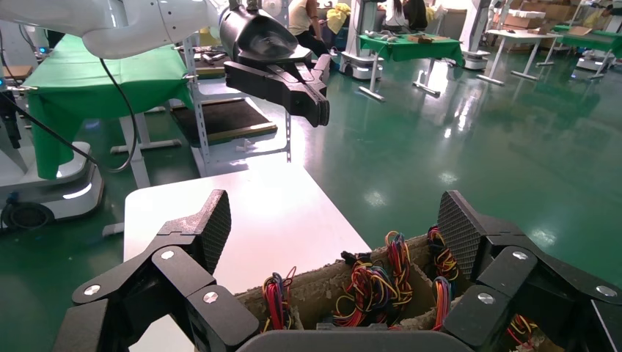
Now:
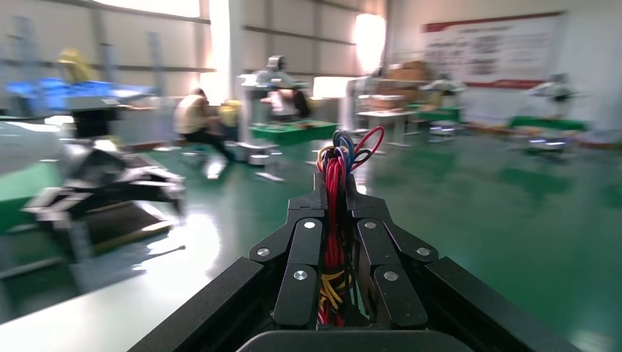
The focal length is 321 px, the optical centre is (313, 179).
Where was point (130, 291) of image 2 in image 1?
[250, 183]
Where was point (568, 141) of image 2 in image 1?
out of view
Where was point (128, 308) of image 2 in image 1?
[249, 197]
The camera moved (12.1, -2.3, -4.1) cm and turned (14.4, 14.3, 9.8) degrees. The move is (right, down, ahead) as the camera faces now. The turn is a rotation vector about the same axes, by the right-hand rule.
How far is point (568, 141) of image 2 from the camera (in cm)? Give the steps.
Match in image 1: out of view, so can't triangulate
Depth ≈ 501.2 cm
